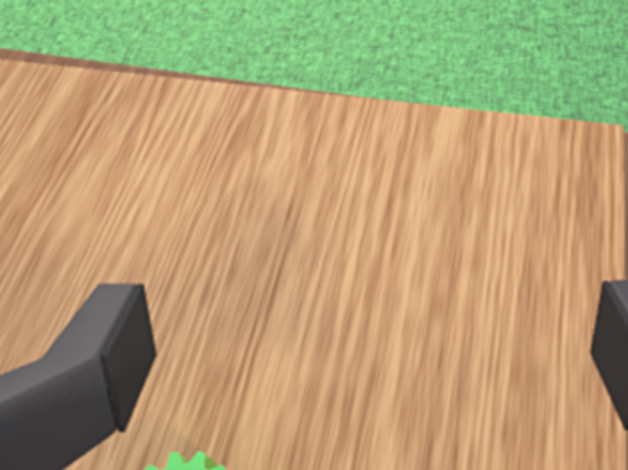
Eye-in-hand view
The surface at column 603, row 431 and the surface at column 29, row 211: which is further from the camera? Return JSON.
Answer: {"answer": "surface at column 29, row 211"}
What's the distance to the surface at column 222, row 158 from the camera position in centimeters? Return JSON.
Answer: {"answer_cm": 25.9}
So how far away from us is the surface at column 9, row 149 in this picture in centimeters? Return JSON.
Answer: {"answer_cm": 27.5}
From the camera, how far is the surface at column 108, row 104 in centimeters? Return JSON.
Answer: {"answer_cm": 28.1}
